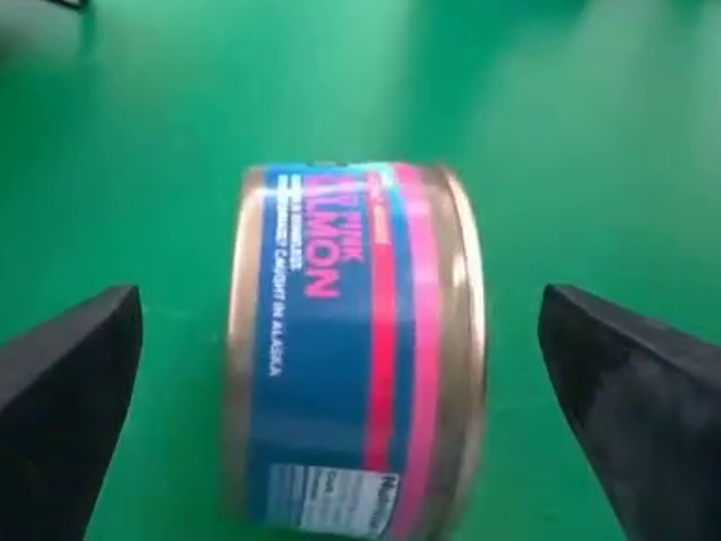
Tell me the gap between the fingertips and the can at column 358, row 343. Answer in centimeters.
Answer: Roughly 1.0 centimeters.
